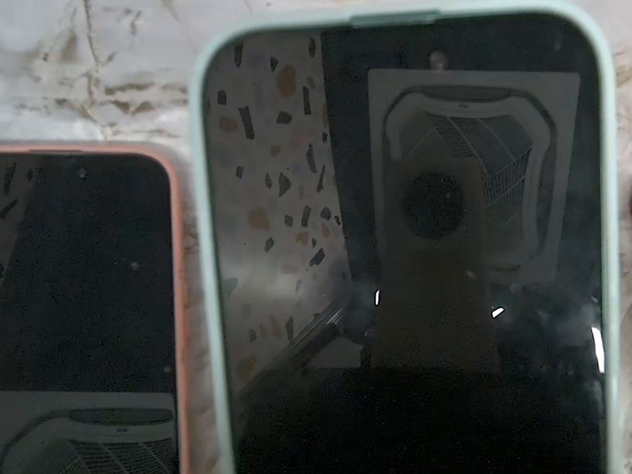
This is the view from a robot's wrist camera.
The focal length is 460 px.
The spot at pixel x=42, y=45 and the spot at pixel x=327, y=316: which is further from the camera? the spot at pixel x=42, y=45
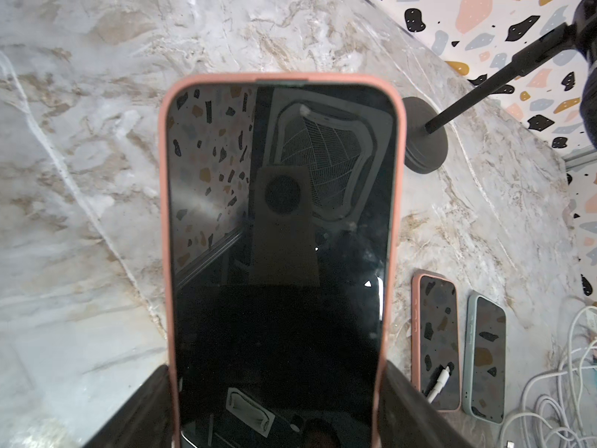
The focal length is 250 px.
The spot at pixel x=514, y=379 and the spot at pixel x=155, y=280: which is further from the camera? the spot at pixel x=514, y=379
